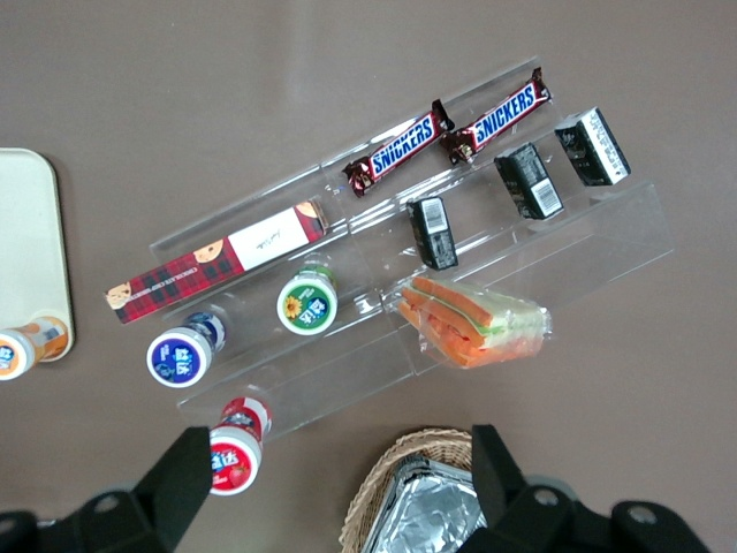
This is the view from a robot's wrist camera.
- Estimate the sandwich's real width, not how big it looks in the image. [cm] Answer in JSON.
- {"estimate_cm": 6.6}
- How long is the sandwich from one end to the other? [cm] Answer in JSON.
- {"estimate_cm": 14.1}
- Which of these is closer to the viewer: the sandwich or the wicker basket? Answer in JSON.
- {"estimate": "sandwich"}
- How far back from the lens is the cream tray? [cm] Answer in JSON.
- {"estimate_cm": 55.0}
